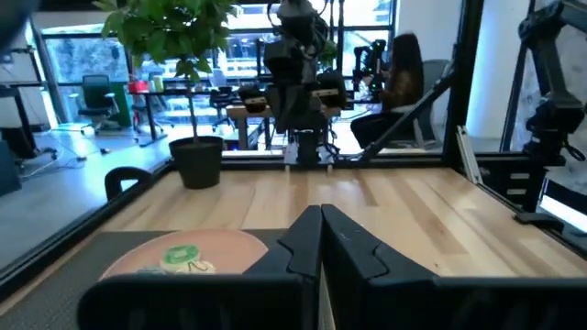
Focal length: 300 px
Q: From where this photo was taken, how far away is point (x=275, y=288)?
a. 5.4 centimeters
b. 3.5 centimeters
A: b
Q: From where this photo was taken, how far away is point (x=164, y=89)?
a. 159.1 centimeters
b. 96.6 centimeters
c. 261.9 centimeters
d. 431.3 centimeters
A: d
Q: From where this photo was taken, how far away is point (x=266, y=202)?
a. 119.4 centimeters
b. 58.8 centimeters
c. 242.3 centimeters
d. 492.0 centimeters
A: b
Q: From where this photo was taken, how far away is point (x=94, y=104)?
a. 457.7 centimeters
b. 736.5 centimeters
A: a
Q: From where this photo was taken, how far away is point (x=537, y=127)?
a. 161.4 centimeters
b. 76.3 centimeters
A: b
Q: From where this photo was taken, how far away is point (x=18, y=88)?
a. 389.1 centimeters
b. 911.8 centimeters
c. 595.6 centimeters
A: a
